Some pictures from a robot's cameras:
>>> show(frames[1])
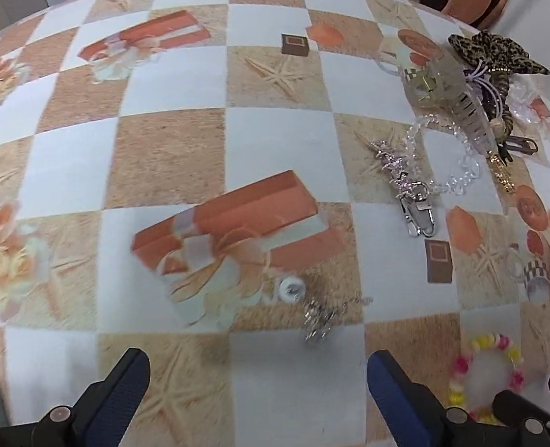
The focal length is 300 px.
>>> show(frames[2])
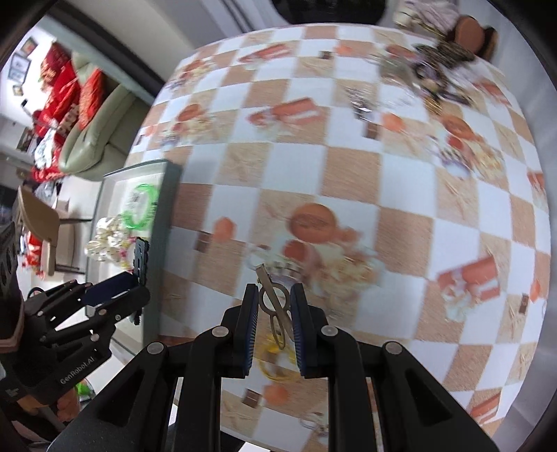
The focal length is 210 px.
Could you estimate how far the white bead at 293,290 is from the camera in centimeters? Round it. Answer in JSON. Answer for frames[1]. {"estimate_cm": 14}
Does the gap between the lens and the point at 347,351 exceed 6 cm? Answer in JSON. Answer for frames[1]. {"estimate": true}
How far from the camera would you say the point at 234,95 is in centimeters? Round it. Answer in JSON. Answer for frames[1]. {"estimate_cm": 18}
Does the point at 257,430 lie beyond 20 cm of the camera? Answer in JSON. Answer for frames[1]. {"estimate": false}
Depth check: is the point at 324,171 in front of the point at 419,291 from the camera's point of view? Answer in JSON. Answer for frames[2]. {"estimate": false}
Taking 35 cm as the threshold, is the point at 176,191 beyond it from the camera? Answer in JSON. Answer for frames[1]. {"estimate": false}
